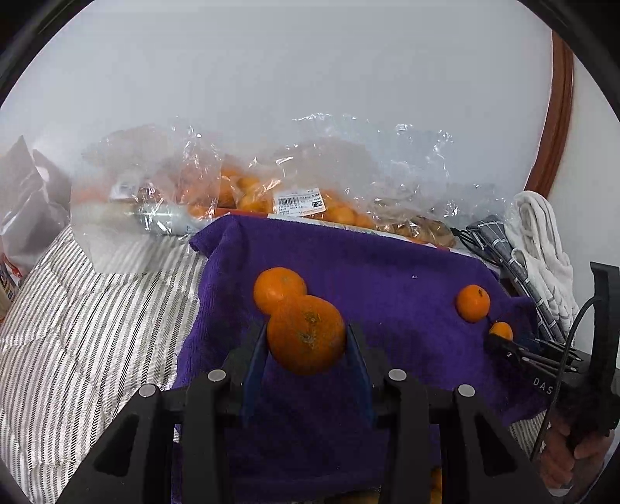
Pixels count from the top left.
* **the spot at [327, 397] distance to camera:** 5.2 inches
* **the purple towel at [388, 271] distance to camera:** 9.6 inches
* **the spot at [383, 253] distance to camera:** 9.4 inches
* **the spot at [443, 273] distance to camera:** 10.1 inches
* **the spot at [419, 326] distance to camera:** 7.7 inches
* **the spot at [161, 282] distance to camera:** 6.9 inches
